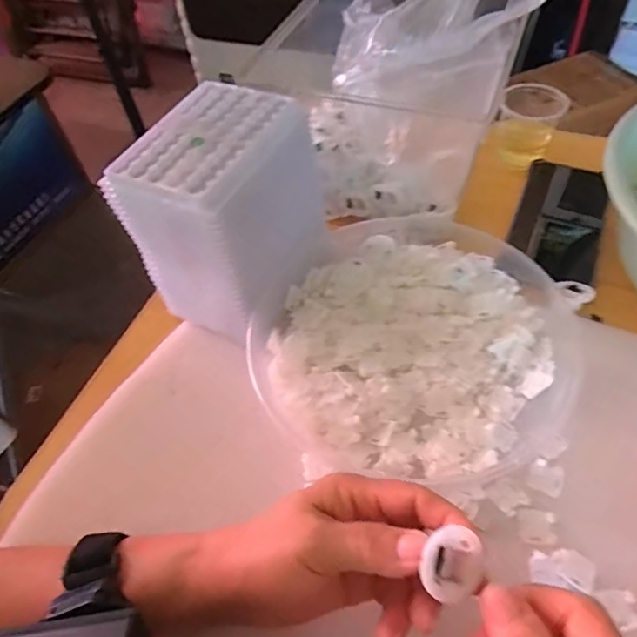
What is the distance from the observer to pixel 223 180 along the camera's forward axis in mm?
319

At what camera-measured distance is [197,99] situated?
389 mm

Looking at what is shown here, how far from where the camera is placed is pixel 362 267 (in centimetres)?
41.9

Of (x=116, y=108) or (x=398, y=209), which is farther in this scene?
(x=116, y=108)

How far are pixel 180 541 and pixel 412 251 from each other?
28.3 cm

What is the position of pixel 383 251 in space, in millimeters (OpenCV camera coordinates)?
(55, -57, 432)

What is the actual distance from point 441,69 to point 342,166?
0.118 m

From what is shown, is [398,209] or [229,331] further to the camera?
[398,209]

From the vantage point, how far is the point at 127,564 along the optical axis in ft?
0.889

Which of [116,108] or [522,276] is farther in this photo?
[116,108]

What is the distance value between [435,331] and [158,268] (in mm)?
225

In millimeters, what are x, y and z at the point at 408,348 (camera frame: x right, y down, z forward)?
(70, 23, 395)

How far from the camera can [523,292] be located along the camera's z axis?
1.333 feet

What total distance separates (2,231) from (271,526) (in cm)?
146.2

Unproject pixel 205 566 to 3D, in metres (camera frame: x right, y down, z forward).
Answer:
(-0.058, 0.127, 0.261)

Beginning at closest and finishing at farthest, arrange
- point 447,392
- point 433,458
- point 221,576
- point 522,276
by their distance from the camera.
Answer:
1. point 221,576
2. point 433,458
3. point 447,392
4. point 522,276

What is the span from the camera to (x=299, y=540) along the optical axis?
246mm

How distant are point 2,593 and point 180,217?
232 mm

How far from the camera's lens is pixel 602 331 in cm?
39.0

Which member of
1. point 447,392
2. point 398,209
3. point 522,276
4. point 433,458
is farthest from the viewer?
point 398,209

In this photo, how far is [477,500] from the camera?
1.058 ft

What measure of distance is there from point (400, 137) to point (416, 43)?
0.068 m

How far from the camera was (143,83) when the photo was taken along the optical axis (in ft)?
6.101
